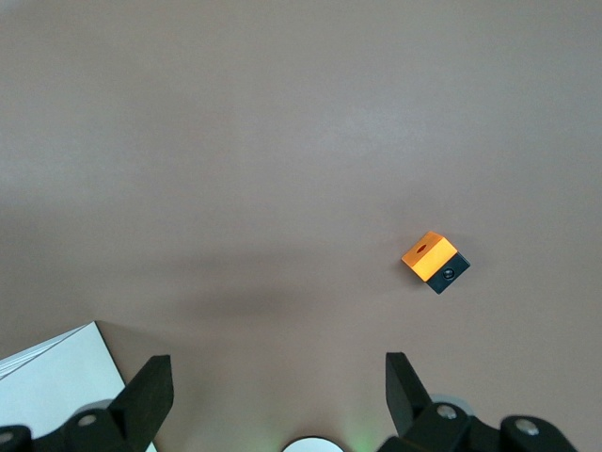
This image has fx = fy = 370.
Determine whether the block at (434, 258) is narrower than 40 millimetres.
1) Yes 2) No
2
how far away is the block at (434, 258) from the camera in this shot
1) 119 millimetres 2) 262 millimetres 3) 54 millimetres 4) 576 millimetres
4
